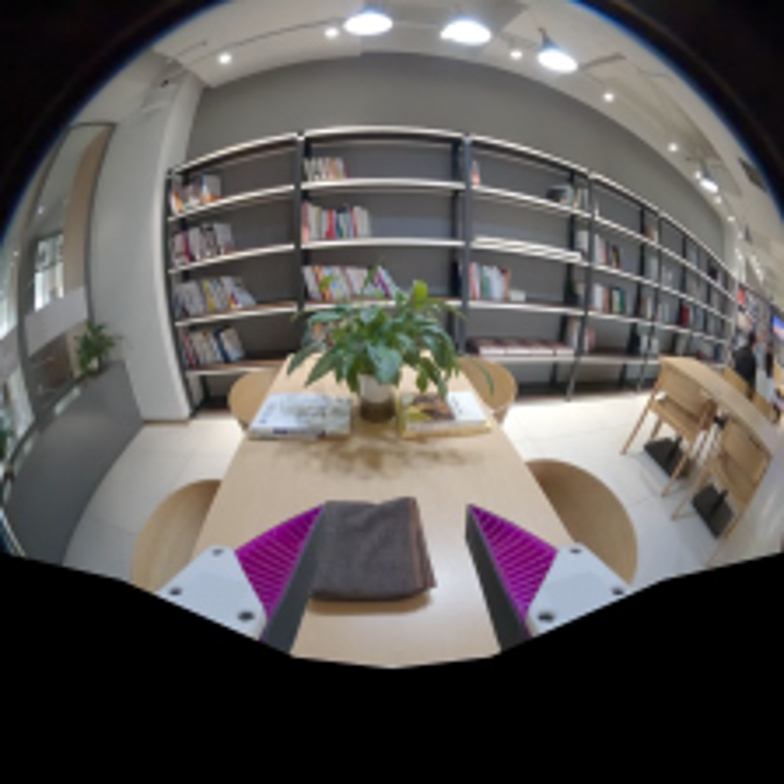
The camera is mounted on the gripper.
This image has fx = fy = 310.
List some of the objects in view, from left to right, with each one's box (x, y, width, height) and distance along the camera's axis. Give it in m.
wooden chair: [133, 480, 87, 112]; 0.480 m
wooden table: [192, 410, 378, 255]; 0.592 m
wooden chair: [228, 368, 48, 62]; 1.080 m
book: [248, 392, 106, 46]; 0.777 m
green potted plant: [287, 280, 175, 140]; 0.606 m
dark brown folded cloth: [312, 497, 122, 105]; 0.426 m
book: [396, 392, 94, 46]; 0.772 m
wooden chair: [458, 357, 60, 67]; 1.241 m
wooden chair: [528, 458, 109, 123]; 0.566 m

